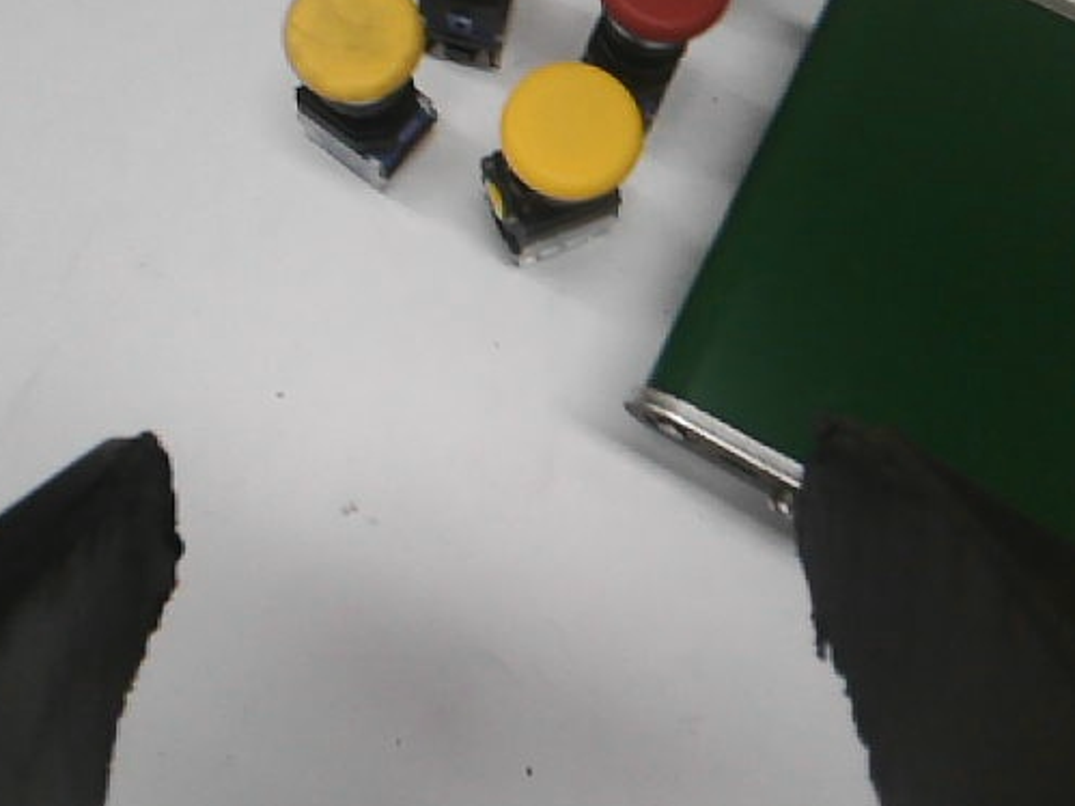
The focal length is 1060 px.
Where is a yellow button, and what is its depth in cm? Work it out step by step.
Location: (574, 121)
Edge pixels: (503, 131), (643, 131)
Size in pixels = 643 - 503 = 140 px
Real size ~ 3.7 cm
Distance = focal length * real size / size in pixels = 1060 * 3.7 / 140 = 28.0 cm
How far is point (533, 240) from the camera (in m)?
0.324
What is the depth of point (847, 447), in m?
0.105
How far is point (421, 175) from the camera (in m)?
0.358
